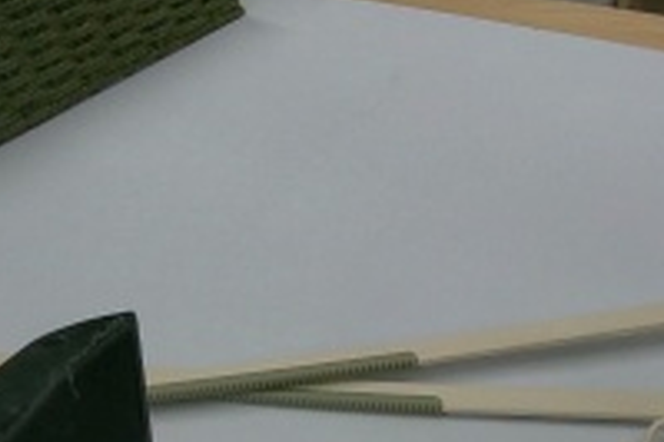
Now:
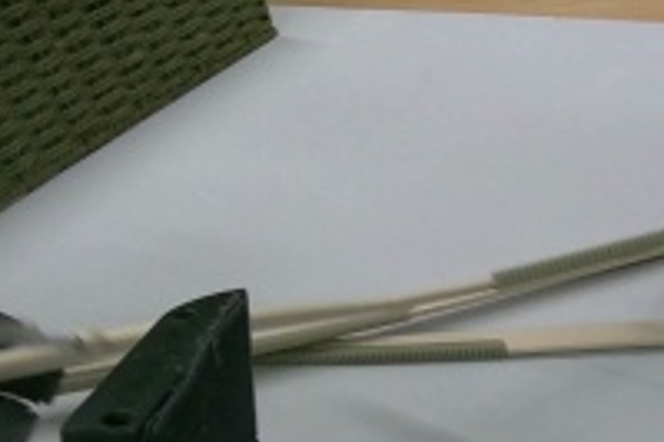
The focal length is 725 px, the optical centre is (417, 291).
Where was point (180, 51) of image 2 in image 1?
[137, 25]
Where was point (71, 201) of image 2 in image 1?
[3, 182]
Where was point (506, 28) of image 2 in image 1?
[482, 34]
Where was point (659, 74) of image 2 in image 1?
[633, 105]
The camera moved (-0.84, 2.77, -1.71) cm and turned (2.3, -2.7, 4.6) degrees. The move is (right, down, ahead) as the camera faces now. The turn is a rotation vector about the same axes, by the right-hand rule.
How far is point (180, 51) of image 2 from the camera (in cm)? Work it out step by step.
In image 1: (137, 25)
Lens distortion: small
With the camera's turn undone = (137, 25) rotated by (-2.3, 2.7, -4.6) degrees = (160, 83)
Shift in y = 83 - 51 = 32 px
Pixels from centre = 83 - 291 = -208 px
Depth = (focal length * move down - pixels from centre * move ahead) / shift = (725 * 2.77 - (-208) * (-1.71)) / 32 = (2008.25 - 355.68) / 32 = 1652.57 / 32 = 51.6 cm
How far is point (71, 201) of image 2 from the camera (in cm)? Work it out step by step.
In image 1: (3, 182)
Lens distortion: small
With the camera's turn undone = (3, 182) rotated by (-2.3, 2.7, -4.6) degrees = (43, 245)
Shift in y = 245 - 201 = 44 px
Pixels from centre = 245 - 291 = -46 px
Depth = (focal length * move down - pixels from centre * move ahead) / shift = (725 * 2.77 - (-46) * (-1.71)) / 44 = (2008.25 - 78.66) / 44 = 1929.59 / 44 = 43.9 cm
